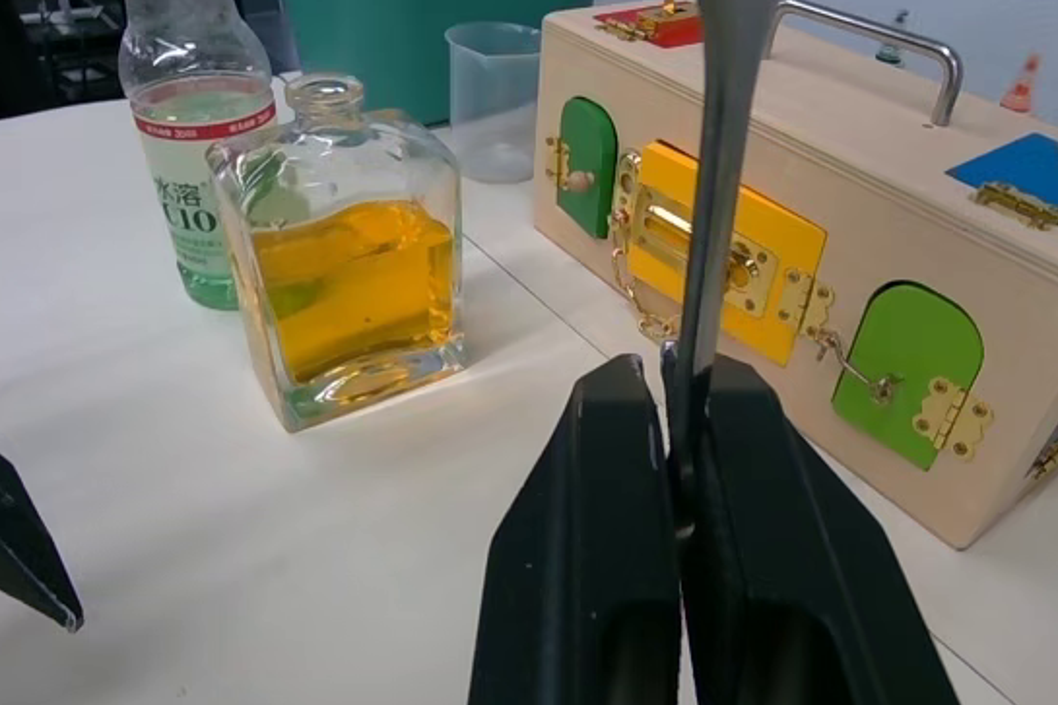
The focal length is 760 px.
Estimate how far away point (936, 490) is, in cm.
29.9
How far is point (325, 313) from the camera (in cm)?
30.7
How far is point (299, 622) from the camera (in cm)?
25.8
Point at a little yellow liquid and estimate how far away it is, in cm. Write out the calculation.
Position in the image: (358, 280)
Endpoints: (272, 309), (450, 261)
Size in the image = √((450 − 272)² + (309 − 261)²) = 184 px
Physical size ≈ 7.4 cm
Distance from the camera = focal length × physical size / size in the image = 760 × 7.4 / 184 = 30.6 cm
